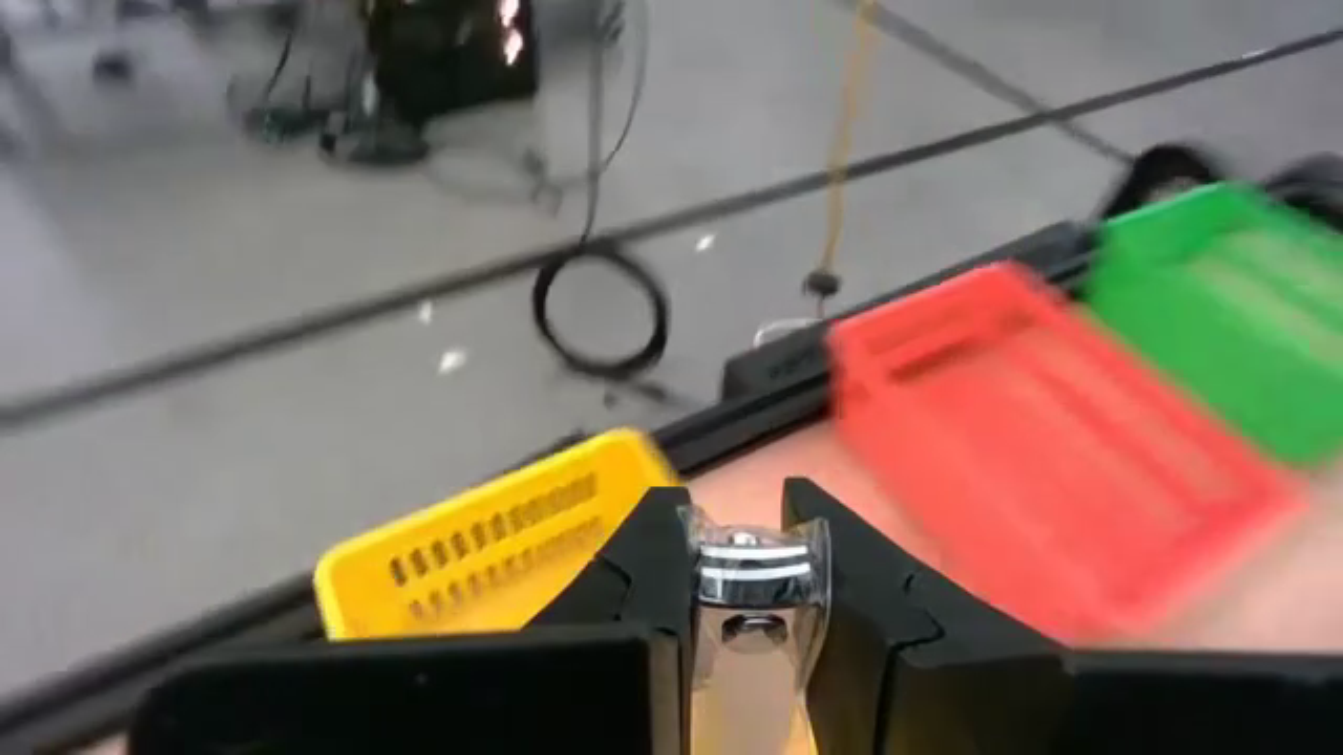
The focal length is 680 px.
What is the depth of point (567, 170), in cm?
197.2
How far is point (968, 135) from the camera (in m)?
2.206
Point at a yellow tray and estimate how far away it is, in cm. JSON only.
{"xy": [458, 569], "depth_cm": 23.8}
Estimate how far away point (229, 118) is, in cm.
207.3
